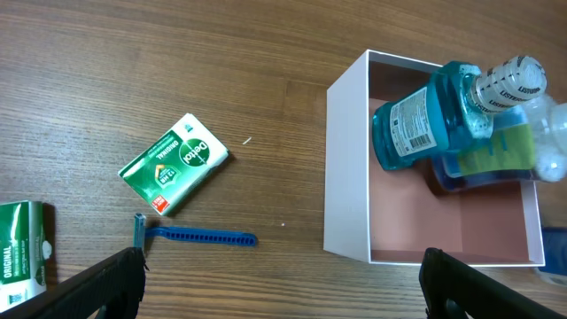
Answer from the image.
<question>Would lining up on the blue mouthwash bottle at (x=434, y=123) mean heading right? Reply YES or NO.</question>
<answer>YES.</answer>
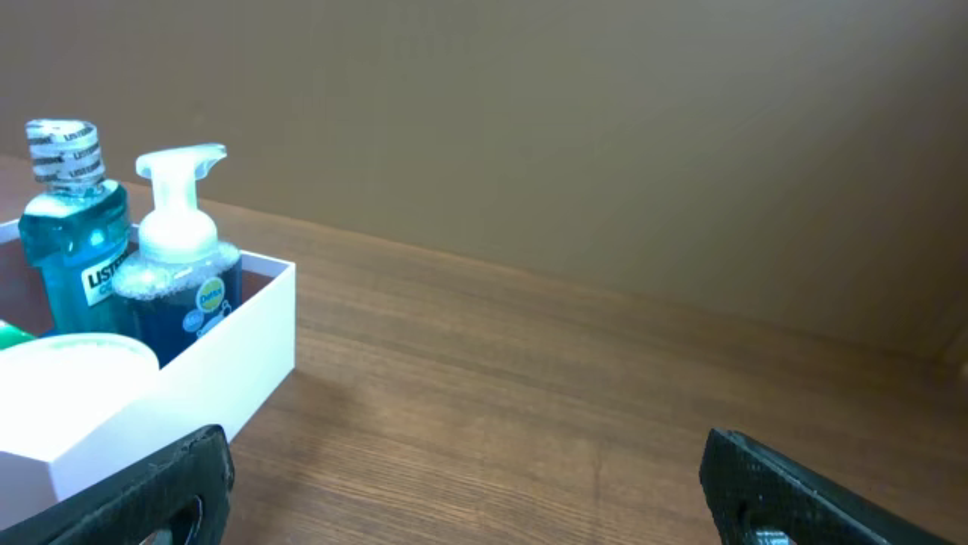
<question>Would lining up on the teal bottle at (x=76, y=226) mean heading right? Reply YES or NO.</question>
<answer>NO.</answer>
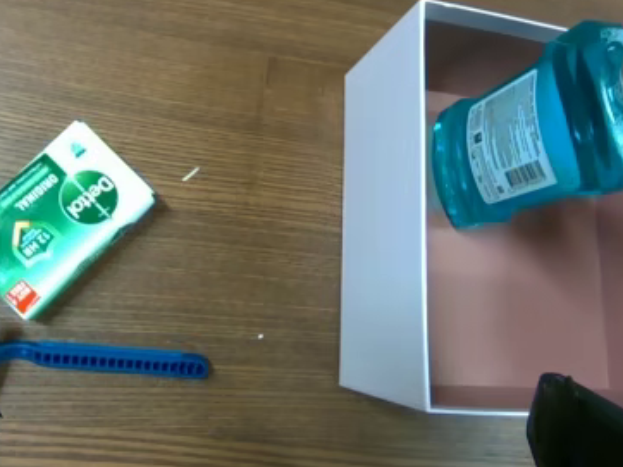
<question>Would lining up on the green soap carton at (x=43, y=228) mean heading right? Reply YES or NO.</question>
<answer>NO.</answer>
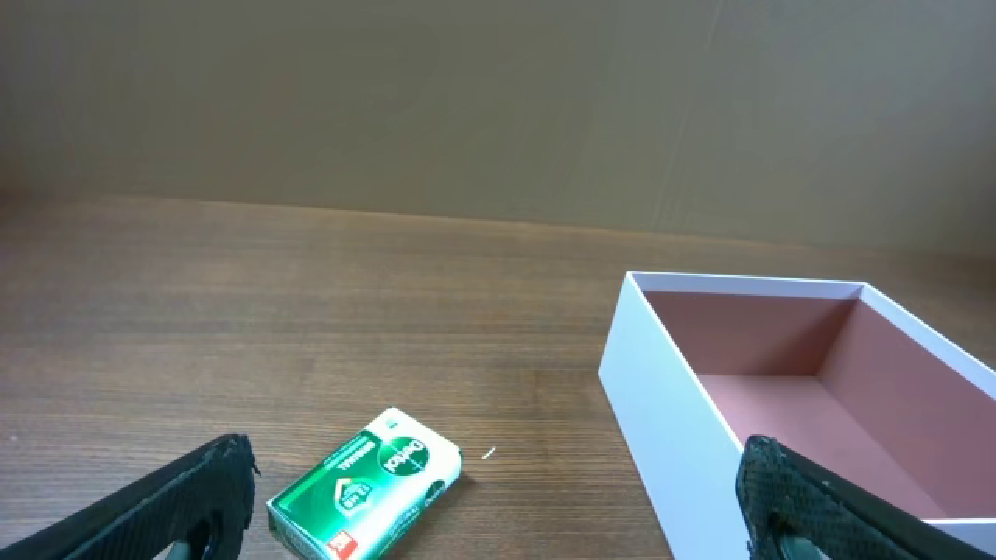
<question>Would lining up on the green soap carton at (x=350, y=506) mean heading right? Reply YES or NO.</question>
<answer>NO.</answer>
